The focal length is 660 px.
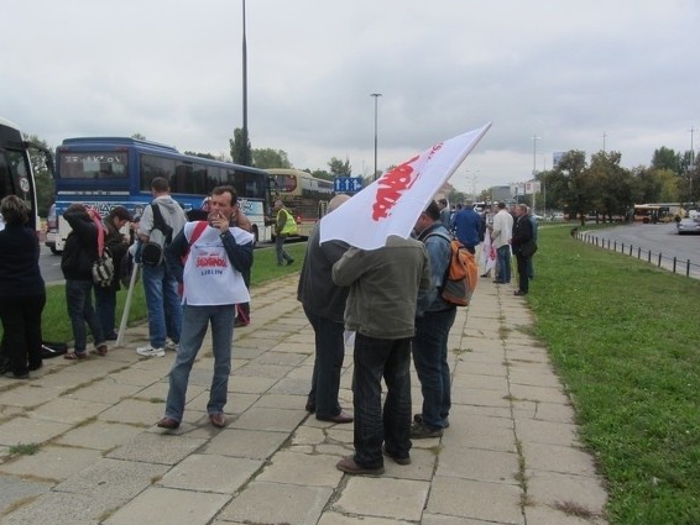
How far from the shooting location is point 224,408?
529 centimetres

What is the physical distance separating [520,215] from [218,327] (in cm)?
934

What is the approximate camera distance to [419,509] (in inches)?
139

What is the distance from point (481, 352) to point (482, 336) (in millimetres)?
1039

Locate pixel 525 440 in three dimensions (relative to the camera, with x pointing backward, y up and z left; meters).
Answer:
(-4.71, -1.26, -1.24)

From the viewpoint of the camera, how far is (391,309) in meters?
3.85

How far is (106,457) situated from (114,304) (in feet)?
11.7

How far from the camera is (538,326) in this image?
9379 millimetres

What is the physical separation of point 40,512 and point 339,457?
1749 millimetres

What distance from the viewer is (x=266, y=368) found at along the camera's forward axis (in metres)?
6.66

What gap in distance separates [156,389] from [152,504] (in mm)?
2345

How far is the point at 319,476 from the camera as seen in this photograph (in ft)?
13.0

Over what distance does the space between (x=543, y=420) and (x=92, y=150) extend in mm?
18175

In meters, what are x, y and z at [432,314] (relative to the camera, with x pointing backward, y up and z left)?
(-4.55, -0.36, -0.56)

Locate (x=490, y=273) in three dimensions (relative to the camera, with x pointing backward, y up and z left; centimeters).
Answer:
(-1644, -28, -349)

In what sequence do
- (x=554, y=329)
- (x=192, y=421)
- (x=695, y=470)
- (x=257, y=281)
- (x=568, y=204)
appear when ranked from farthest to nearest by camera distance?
(x=568, y=204), (x=257, y=281), (x=554, y=329), (x=192, y=421), (x=695, y=470)

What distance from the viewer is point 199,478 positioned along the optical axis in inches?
152

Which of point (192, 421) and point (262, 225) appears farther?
point (262, 225)

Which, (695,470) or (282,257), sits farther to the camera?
(282,257)

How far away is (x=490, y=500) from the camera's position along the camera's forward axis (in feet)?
12.0

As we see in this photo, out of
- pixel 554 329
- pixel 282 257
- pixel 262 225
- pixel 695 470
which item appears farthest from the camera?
pixel 262 225

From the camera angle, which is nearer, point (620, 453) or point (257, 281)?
point (620, 453)

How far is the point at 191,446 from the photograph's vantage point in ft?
14.5
